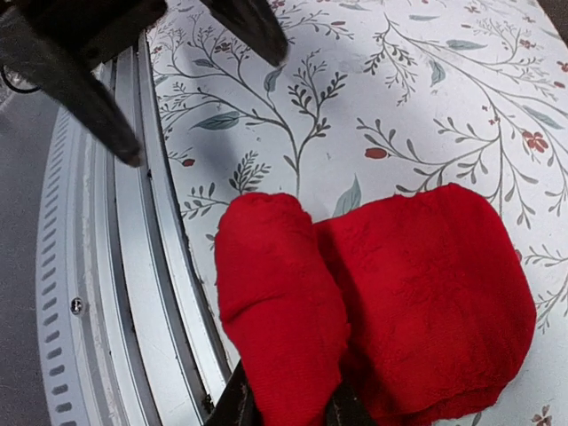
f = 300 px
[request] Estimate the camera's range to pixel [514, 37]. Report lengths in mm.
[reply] About 156mm.
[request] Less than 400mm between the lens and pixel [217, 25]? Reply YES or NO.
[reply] YES.
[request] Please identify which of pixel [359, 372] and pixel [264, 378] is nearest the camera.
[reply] Pixel [264, 378].
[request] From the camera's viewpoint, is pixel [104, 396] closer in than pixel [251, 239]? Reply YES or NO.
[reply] NO.
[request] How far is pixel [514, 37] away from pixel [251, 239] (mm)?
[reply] About 239mm.
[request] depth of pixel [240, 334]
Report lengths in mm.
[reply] About 74mm.
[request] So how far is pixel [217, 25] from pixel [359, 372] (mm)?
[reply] About 297mm.
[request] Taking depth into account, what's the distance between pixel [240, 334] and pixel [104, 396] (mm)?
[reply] About 108mm.
